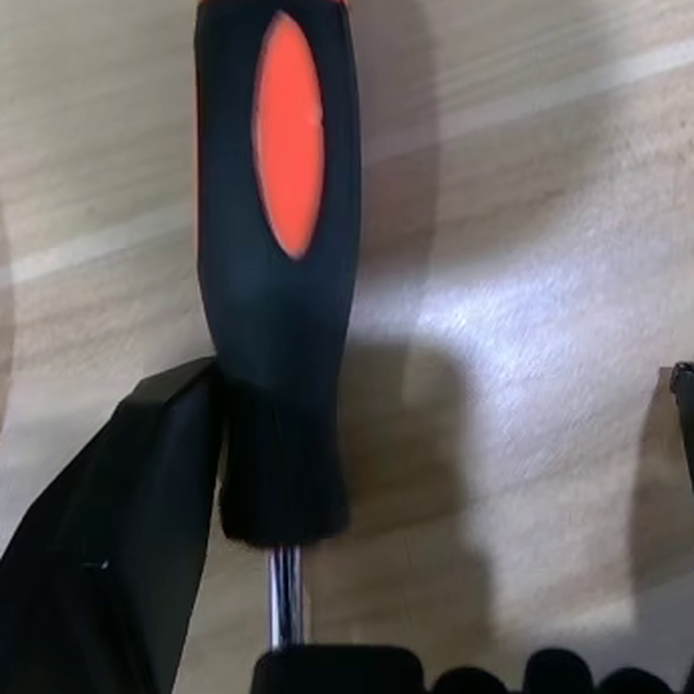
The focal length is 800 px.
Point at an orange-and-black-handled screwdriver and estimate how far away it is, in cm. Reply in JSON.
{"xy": [277, 124], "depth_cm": 10.4}
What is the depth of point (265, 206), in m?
0.105
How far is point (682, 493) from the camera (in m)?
0.126
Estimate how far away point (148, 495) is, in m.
0.088
